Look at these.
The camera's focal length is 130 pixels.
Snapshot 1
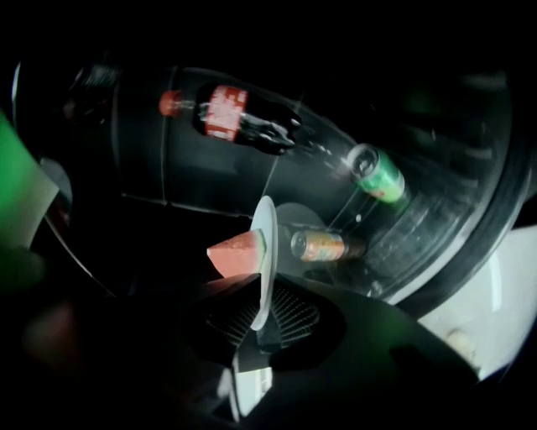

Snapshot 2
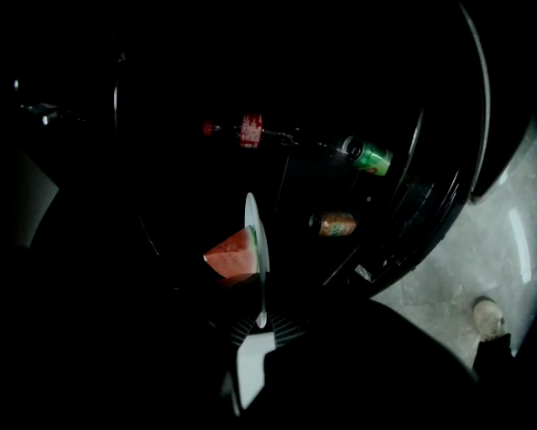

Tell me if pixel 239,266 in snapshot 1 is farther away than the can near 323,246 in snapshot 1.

no

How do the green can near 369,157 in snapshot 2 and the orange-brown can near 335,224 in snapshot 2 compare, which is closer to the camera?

Pretty sure it's the green can.

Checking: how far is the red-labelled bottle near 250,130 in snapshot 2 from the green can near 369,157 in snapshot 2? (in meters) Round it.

It comes to 0.20 m.

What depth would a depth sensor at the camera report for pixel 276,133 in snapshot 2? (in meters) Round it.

0.18 m.

